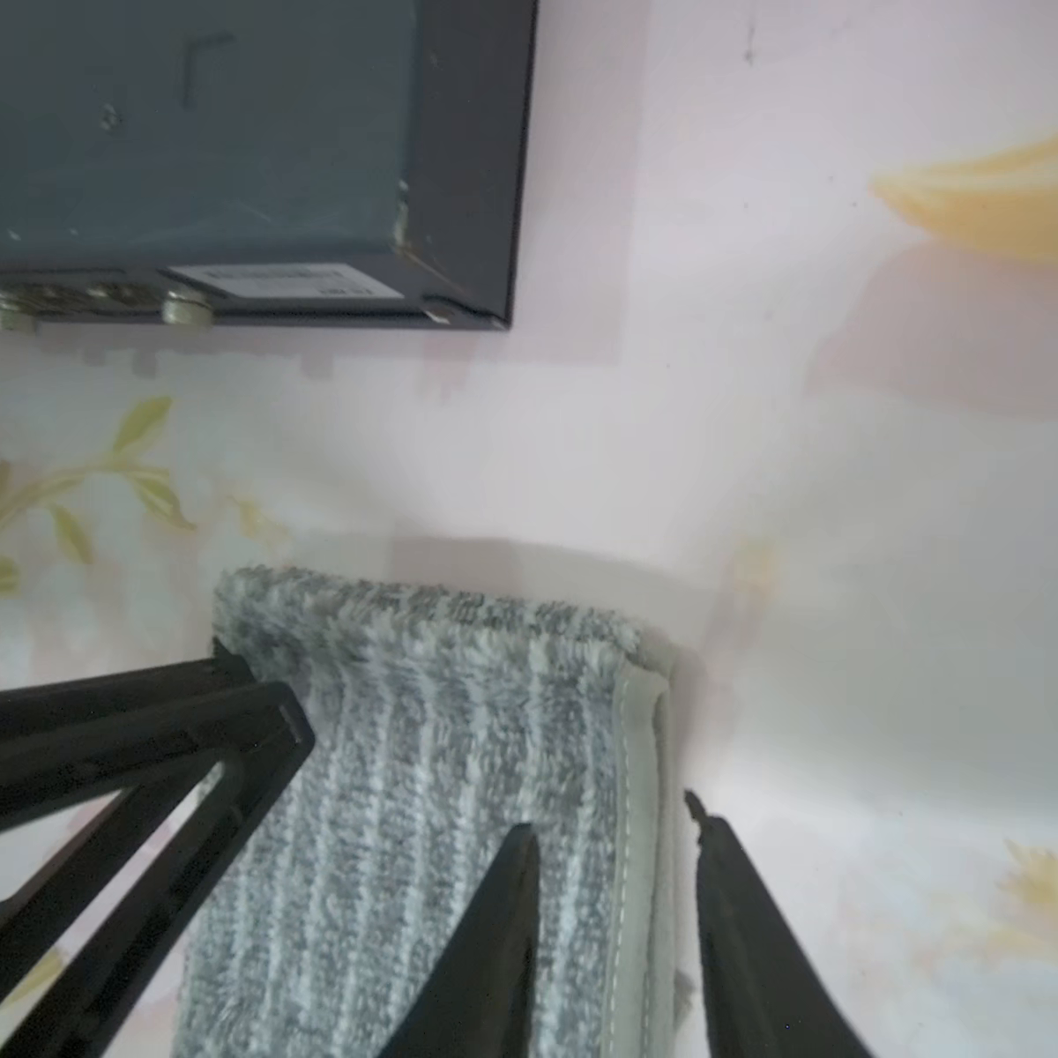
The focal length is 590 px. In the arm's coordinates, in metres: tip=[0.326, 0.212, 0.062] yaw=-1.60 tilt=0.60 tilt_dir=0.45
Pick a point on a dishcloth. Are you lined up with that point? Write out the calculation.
Dishcloth: pixel (482, 707)
Going straight down, the gripper lands at: (670, 771)
Gap right in the image: about -0.042 m
Gap up in the image: about 0.012 m
Image right, in the arm's axes = (cos(yaw), sin(yaw)) = (cos(-1.60), sin(-1.60)) = (-0.029, -1.000)
Image up, in the arm's axes = (-sin(yaw), cos(yaw)) = (1.000, -0.029)
Move = gap right * image right + gap up * image up = -0.042 * (-0.029, -1.000) + 0.012 * (1.000, -0.029) = (0.013, 0.042) m
Goal = tip + move = (0.326, 0.212) + (0.013, 0.042) = (0.339, 0.254) m
Length of the move = sqrt(0.013^2 + 0.042^2) = 0.044 m
Lined up (within 0.02 m)? 0.044 >= 0.02, so no
